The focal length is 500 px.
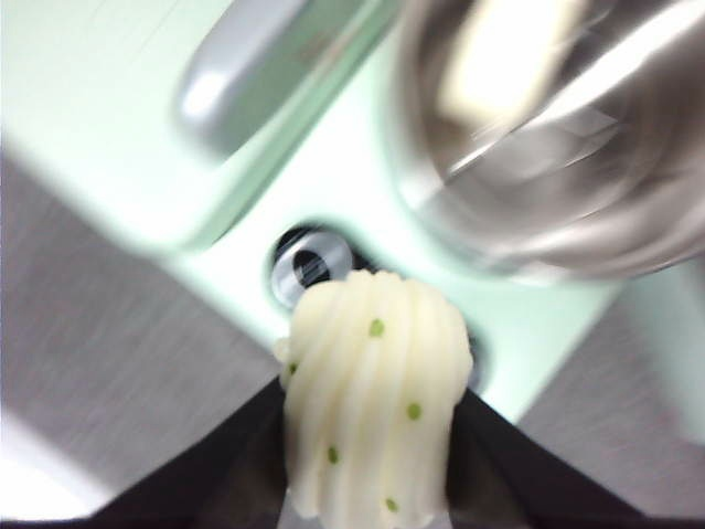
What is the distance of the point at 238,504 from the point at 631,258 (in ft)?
0.534

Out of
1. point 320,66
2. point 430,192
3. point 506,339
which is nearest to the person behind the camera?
point 430,192

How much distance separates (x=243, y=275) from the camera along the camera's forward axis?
10.32 inches

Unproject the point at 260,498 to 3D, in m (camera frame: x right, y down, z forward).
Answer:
(-0.017, 0.043, 0.091)

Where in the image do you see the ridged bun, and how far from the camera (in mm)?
(371, 402), 91 mm

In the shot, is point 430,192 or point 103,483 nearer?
point 430,192

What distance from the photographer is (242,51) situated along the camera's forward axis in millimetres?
191

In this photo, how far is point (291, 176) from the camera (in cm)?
26.2

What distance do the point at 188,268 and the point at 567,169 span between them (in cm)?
19.1

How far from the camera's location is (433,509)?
9.4cm

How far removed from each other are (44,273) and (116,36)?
0.541 feet

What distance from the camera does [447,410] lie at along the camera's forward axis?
3.83 inches

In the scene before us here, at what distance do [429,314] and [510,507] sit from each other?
4.2cm

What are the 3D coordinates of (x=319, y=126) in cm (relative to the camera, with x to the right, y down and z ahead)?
(-1.7, -7.2, 26.1)

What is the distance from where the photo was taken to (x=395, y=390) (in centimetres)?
9.2

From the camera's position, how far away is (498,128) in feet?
0.697

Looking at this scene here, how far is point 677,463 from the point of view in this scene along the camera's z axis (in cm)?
32.1

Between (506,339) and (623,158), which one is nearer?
(623,158)
